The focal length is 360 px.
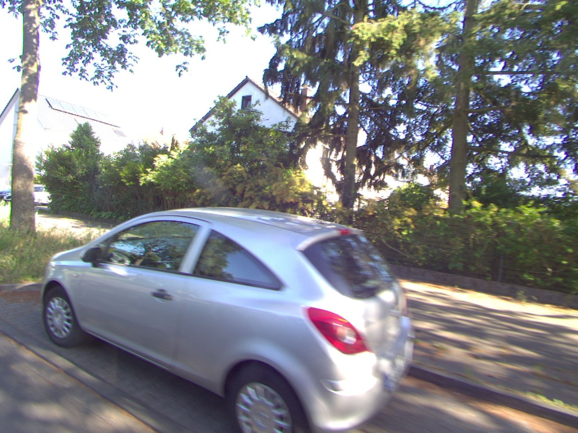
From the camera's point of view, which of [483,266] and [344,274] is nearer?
[344,274]

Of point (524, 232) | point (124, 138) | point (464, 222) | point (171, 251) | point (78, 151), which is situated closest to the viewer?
point (171, 251)

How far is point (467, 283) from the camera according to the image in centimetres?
769

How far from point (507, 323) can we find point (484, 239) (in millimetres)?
2889

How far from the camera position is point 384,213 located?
29.8 ft

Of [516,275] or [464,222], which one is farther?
[464,222]

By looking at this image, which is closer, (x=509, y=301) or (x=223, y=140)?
(x=509, y=301)

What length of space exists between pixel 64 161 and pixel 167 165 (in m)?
7.98

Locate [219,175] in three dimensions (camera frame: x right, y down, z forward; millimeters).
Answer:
(-2219, -1245, 11356)

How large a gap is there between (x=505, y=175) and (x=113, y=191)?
1473cm

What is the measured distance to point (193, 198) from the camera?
1157cm

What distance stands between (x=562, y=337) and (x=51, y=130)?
38359 millimetres

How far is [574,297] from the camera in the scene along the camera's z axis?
6.73m

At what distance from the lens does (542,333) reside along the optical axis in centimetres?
489

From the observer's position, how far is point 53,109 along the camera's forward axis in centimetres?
3536

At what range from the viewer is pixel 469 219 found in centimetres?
785

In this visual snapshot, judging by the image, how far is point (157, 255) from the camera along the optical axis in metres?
3.32

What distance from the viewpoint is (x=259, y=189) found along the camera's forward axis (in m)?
10.4

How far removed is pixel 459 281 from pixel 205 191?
7393 mm

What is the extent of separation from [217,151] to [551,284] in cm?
919

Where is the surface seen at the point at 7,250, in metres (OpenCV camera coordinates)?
(-4.84, 0.57, 6.13)

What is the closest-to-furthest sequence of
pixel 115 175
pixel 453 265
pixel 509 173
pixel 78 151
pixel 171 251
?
pixel 171 251
pixel 453 265
pixel 509 173
pixel 115 175
pixel 78 151

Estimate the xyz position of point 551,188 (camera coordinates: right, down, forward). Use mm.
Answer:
(6675, -672, 9099)
